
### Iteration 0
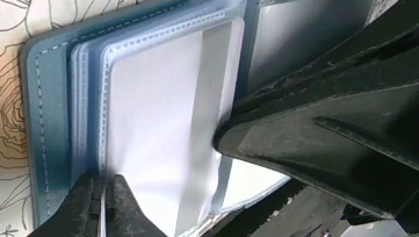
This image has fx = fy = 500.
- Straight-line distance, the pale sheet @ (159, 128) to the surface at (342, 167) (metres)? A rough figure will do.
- ~0.08 m
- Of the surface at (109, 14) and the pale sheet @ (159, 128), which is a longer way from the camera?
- The pale sheet @ (159, 128)
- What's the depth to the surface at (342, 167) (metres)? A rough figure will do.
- ~0.20 m
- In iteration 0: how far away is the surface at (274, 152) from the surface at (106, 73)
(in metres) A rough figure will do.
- ~0.08 m
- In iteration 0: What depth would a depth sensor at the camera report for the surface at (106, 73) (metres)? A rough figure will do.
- ~0.12 m

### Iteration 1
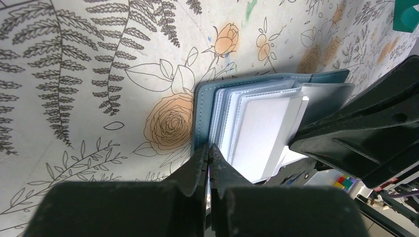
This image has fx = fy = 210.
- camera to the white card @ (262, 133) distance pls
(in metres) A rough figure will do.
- ~0.16 m

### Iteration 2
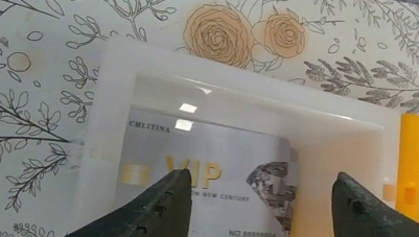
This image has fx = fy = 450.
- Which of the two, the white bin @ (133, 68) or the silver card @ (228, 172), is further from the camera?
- The silver card
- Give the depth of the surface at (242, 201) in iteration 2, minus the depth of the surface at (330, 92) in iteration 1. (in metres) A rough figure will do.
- 0.04 m
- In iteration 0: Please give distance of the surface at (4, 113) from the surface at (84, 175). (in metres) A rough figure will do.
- ~0.03 m
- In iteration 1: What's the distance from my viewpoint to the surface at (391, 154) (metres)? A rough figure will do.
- ~0.17 m
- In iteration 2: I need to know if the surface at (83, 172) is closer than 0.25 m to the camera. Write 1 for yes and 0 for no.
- 1
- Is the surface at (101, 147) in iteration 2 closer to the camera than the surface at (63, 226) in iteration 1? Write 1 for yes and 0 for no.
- 0
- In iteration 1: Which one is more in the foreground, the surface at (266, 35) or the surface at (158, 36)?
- The surface at (158, 36)
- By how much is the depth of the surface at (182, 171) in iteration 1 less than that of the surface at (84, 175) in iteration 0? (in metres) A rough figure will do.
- 0.04 m
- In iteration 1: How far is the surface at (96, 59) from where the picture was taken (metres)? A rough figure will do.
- ~0.08 m
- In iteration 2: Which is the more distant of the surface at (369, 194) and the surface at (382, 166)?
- The surface at (382, 166)
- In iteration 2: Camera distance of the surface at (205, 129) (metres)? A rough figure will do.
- ~0.21 m
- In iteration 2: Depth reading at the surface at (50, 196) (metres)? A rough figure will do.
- ~0.21 m
